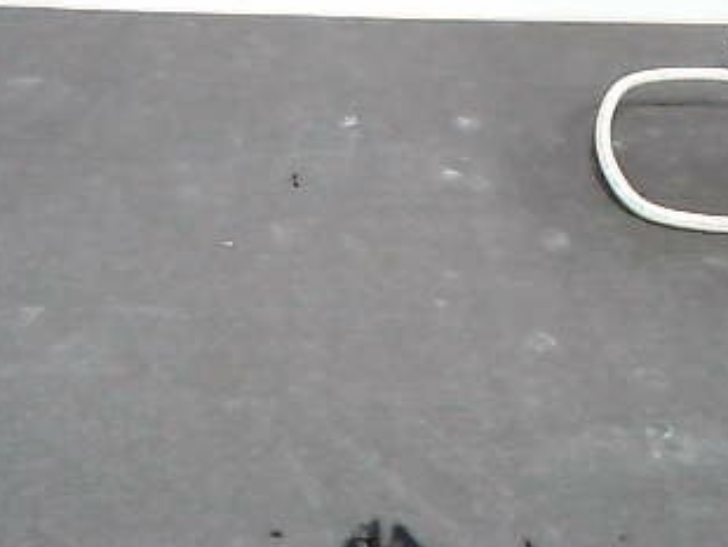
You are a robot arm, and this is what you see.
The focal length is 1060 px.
How much farther the spot at <376, 210> is than the spot at <236, 482> from the camera: 16.9 centimetres.
Comparing the spot at <430, 59> with the spot at <698, 541>, the nearer to the camera is the spot at <698, 541>.
Relative to the camera, the spot at <76, 538> sits at a depth of 30.2 centimetres.
A straight line from the spot at <698, 541> to the spot at <430, 59> would be 43.7 centimetres long.
